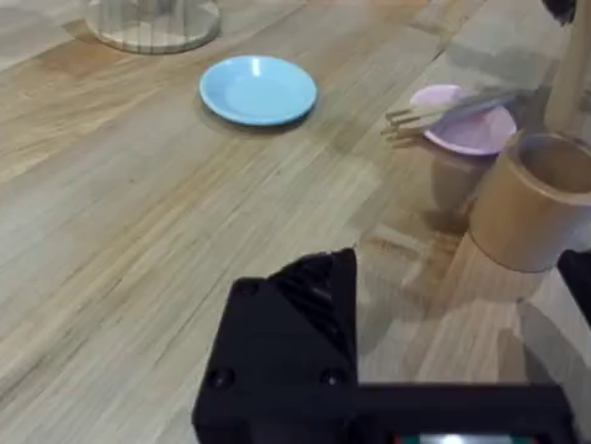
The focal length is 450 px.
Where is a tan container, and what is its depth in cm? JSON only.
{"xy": [546, 191], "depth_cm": 21.5}
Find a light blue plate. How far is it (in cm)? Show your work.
Position in the image: (257, 90)
Edges: (200, 90), (315, 90)
Span in pixels = 315 - 200 = 115 px
Real span ≈ 7.8 cm
Depth = focal length · real span / span in pixels = 450 · 7.8 / 115 = 30.5 cm
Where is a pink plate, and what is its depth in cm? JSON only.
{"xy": [474, 131], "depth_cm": 32.6}
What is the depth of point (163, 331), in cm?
20.2
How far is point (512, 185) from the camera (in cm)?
22.6
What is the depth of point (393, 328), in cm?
22.0
